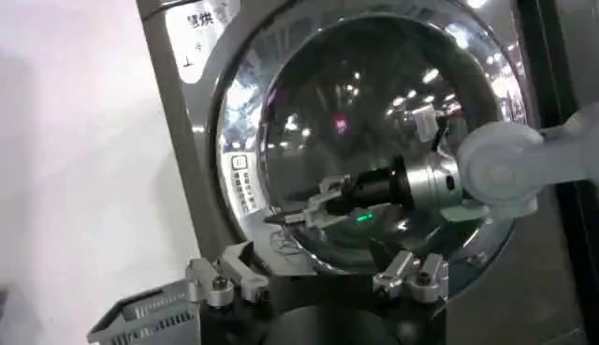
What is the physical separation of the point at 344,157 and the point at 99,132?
119.9 cm

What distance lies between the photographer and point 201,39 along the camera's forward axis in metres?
0.49

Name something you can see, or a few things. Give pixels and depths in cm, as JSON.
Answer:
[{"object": "door", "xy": [373, 122], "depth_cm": 51.9}]

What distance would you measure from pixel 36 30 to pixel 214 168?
1339 mm

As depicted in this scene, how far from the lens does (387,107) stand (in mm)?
518

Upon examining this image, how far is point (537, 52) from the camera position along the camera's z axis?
1.907ft

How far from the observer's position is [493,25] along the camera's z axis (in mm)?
553

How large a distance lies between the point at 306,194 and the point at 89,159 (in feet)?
3.86

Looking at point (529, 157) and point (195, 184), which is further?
point (195, 184)

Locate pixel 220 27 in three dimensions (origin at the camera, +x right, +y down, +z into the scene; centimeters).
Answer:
(-12.3, -23.2, 49.1)

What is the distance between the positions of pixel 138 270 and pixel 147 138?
55.8 cm

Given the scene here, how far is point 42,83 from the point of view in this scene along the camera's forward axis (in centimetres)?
126.4

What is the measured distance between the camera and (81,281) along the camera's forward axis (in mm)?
1271

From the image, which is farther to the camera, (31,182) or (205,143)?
(31,182)

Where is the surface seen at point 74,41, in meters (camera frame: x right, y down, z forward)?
(-0.932, -0.547, 1.279)

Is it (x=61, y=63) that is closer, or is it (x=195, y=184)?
(x=195, y=184)

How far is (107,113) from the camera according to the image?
1289 millimetres

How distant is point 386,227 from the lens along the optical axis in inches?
19.90
